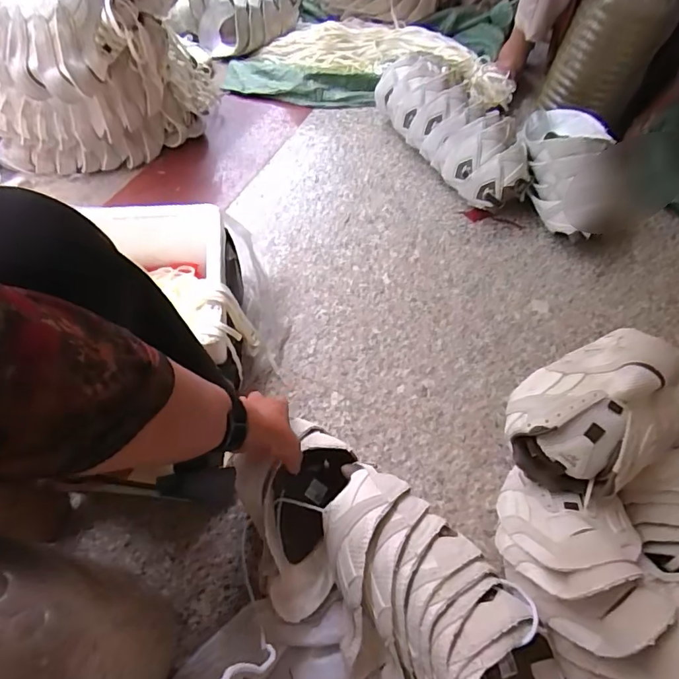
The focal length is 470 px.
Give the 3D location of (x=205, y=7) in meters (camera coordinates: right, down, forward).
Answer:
(-0.378, -0.935, 1.327)

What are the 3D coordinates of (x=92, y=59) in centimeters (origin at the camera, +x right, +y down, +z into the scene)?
(-44.8, -50.9, 85.5)

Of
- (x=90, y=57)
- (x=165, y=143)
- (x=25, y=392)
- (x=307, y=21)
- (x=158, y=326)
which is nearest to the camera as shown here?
(x=25, y=392)

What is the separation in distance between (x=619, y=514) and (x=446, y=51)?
1.041 meters

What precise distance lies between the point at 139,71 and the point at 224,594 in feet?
3.022

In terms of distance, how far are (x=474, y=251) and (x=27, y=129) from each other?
0.922 meters

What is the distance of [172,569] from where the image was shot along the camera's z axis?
1.978 feet

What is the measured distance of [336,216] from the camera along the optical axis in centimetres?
95.2

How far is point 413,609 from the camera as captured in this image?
0.482 m

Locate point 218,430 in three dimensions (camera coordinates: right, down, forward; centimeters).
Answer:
(-10.6, 7.9, 41.2)

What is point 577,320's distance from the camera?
84.1cm

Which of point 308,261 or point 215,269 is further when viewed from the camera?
point 308,261

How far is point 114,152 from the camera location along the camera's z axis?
38.67 inches

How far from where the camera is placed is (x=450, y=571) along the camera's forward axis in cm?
49.8

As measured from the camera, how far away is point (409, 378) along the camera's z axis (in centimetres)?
76.8

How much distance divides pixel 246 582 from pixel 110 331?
434 mm

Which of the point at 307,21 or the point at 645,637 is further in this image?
the point at 307,21

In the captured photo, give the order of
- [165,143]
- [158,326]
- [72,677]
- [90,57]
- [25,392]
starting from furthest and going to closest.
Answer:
[165,143] > [90,57] > [158,326] > [72,677] > [25,392]

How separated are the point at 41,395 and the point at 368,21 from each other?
1.326m

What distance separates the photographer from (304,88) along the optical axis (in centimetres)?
111.6

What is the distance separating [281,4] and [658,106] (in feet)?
3.057

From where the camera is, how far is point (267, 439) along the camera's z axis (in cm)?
47.9

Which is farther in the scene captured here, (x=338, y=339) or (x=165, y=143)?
(x=165, y=143)
